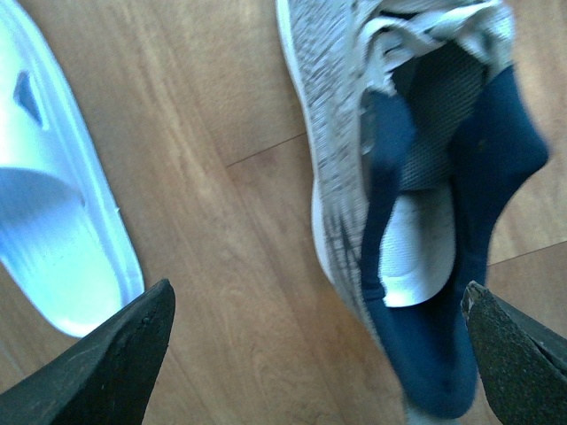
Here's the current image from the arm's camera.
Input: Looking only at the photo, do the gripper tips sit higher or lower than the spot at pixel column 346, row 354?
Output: higher
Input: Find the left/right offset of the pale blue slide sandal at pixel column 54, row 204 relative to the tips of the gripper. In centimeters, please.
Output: left: 15.6 centimeters
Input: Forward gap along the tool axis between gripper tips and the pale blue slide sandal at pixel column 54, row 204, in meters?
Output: approx. 0.123 meters
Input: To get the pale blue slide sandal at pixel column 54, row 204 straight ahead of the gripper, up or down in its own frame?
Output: down
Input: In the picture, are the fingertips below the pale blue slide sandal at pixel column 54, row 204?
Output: yes
